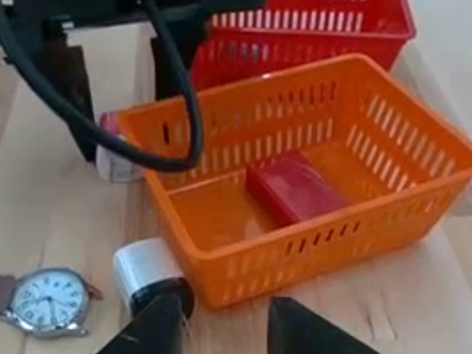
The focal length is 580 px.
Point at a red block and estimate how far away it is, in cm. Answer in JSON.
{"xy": [285, 182], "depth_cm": 32.4}
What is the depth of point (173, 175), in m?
0.346
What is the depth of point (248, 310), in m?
0.287
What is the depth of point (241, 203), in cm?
33.7
